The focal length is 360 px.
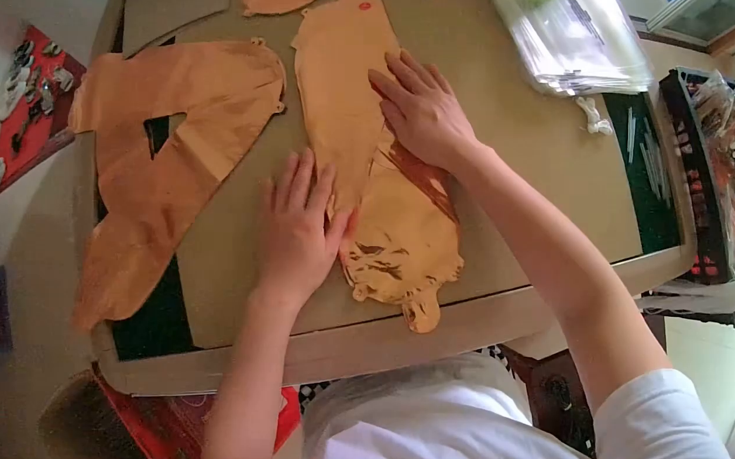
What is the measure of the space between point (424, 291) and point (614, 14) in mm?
551

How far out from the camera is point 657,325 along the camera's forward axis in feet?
2.27

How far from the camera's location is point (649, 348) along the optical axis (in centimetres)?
21.7

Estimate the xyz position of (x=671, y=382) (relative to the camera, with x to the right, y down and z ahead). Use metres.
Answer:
(0.227, 0.111, 0.180)

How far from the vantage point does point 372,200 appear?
39.2cm

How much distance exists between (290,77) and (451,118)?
0.20m

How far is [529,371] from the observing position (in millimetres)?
777

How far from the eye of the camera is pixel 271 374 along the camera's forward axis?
322 mm

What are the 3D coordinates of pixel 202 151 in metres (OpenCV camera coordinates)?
(-0.198, -0.095, 0.390)

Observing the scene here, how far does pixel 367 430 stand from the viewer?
1.054 ft

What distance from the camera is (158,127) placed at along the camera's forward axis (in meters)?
0.40

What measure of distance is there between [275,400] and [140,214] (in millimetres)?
279

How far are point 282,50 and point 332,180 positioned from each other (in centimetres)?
19.2

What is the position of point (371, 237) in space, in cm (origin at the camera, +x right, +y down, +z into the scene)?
(0.4, 0.8, 38.7)

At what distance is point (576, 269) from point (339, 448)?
28.5 cm

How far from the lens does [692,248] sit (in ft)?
1.30

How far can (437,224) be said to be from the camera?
38.6cm
